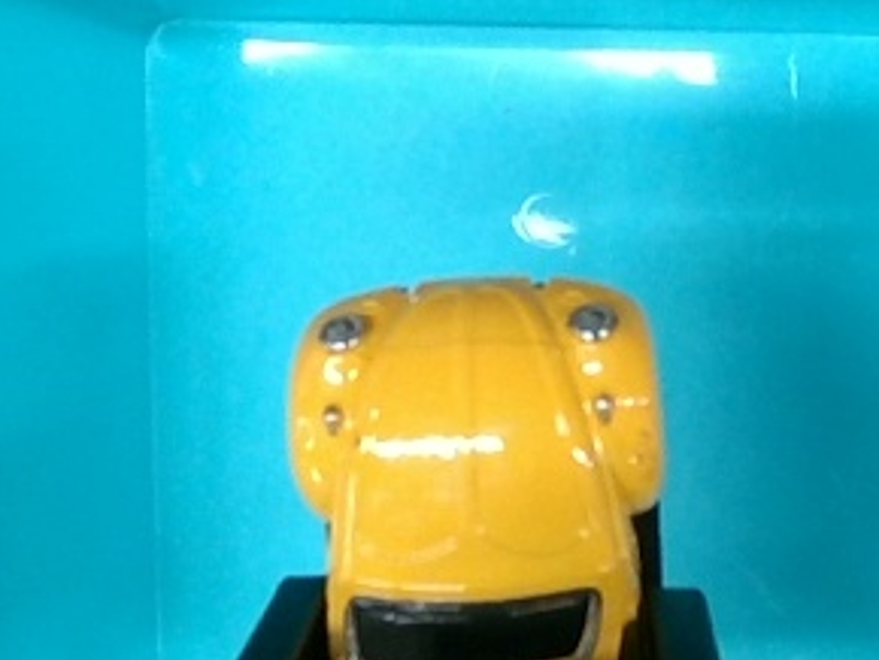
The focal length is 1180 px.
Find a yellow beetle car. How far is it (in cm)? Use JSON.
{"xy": [477, 419], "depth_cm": 14.2}
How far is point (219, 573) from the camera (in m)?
0.34
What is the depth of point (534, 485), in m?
0.14
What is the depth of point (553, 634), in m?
0.14
